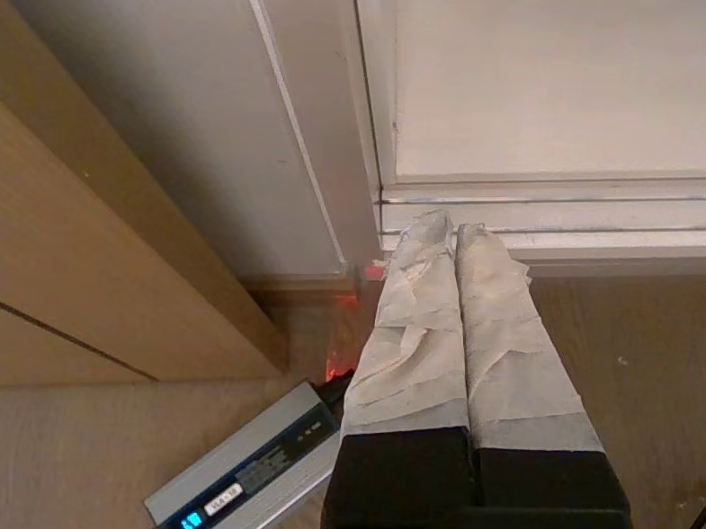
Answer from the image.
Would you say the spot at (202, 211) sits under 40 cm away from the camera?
no
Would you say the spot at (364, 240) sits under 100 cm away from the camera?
yes
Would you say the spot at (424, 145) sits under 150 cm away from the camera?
yes
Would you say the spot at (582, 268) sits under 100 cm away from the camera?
yes
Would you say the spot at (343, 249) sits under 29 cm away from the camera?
no
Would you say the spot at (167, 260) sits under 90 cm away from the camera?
yes
